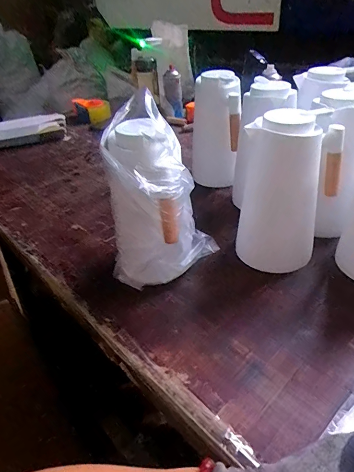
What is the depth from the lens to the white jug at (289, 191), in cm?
56.9
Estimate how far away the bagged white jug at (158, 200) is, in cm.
53.9
